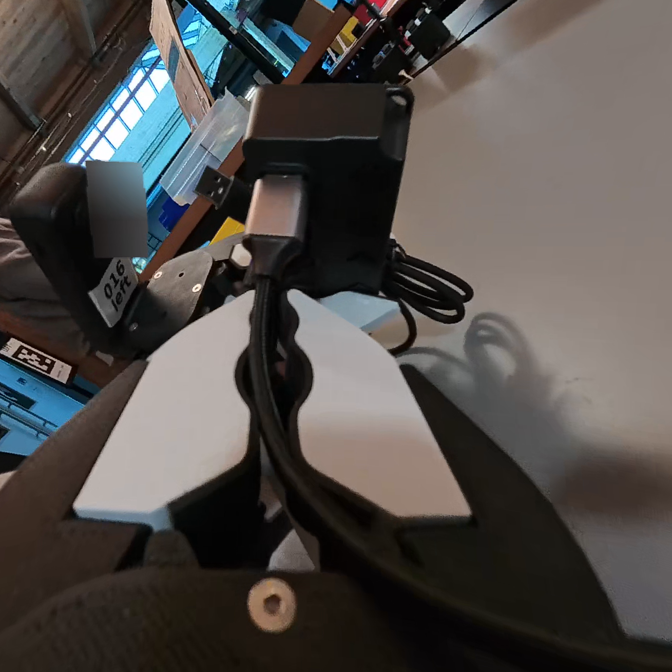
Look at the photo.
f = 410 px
Relative to the camera, is point (387, 446) nearer than the grey metal connector at pixel (273, 210)? Answer yes or no. Yes
Which one is deeper in the image, point (270, 95) or point (309, 253)? Point (309, 253).
Work out how far point (630, 524) is from the camera's viewpoint. Use cm. That's 13.8 cm.
How much distance separates the camera from point (83, 435)? Use cm. I'd say 7.1 cm.
Depth of point (58, 361) from the viewer? Use cm. It's about 158.2 cm away.
